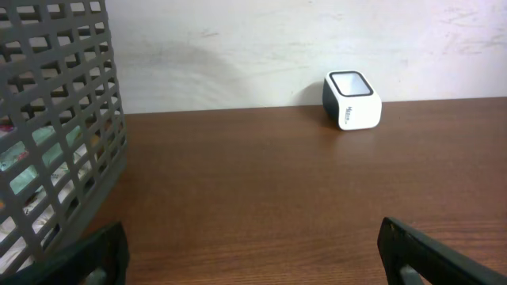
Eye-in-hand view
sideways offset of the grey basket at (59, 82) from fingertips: 0.178 metres left
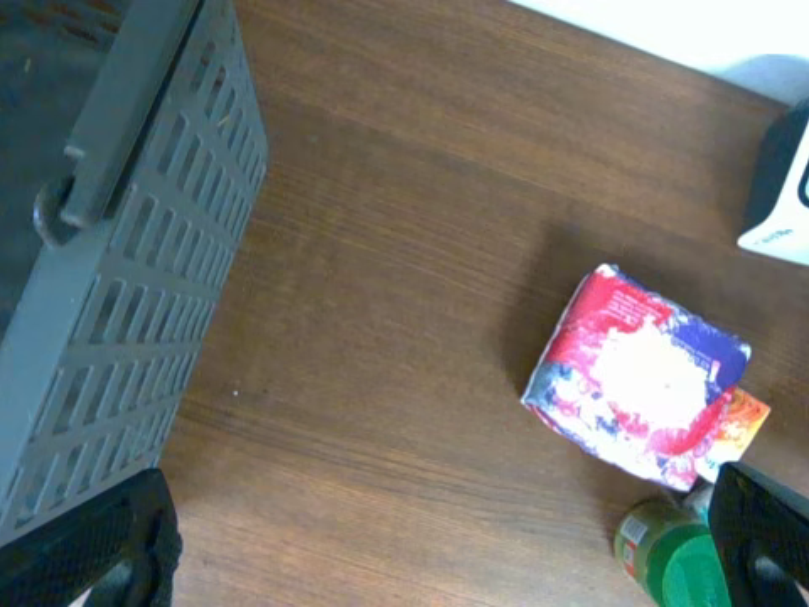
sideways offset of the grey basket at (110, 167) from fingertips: 0.104 metres left
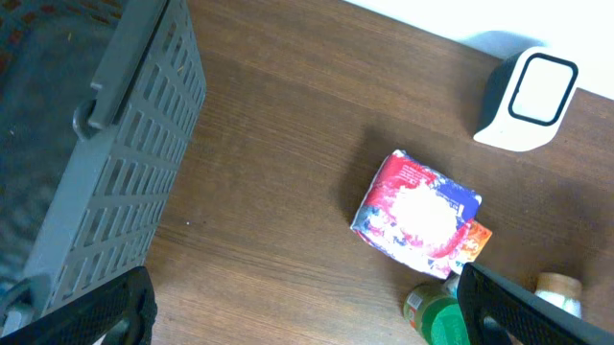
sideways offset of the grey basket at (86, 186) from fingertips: 0.134 metres left
